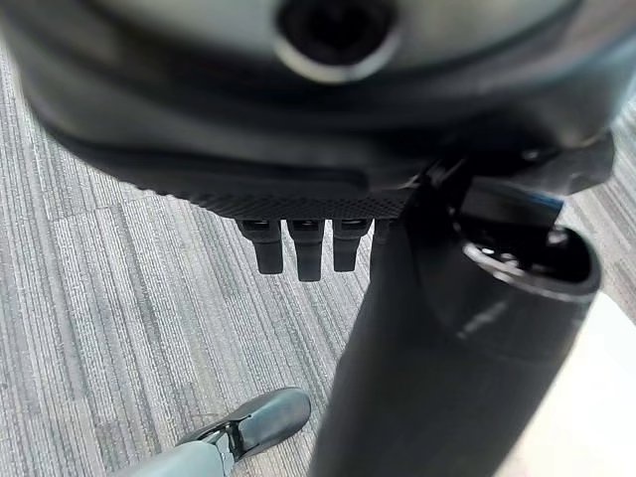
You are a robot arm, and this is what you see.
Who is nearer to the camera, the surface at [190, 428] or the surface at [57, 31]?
The surface at [57, 31].
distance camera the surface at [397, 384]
Approximately 2.4 inches.
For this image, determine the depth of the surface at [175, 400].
Approximately 16.8 inches.
